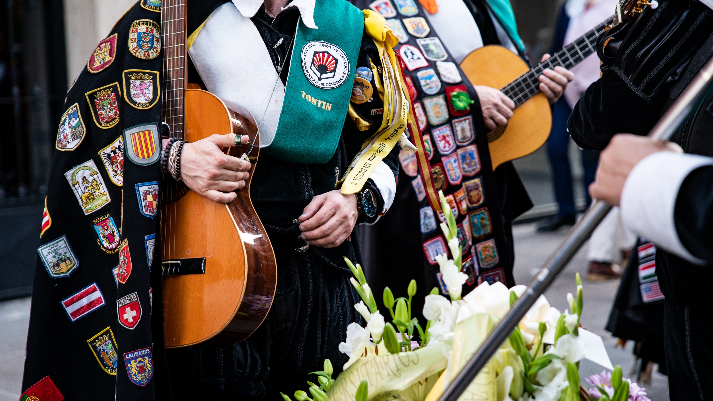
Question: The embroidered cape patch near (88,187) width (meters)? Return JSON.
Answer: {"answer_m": 0.06}

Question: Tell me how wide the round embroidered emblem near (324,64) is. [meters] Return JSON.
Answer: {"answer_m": 0.10}

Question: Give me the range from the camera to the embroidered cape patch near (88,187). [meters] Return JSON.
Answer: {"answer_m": 1.90}

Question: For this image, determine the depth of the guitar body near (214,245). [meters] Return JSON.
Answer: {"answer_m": 1.83}

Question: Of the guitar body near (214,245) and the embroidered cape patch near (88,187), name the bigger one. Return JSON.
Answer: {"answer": "guitar body"}

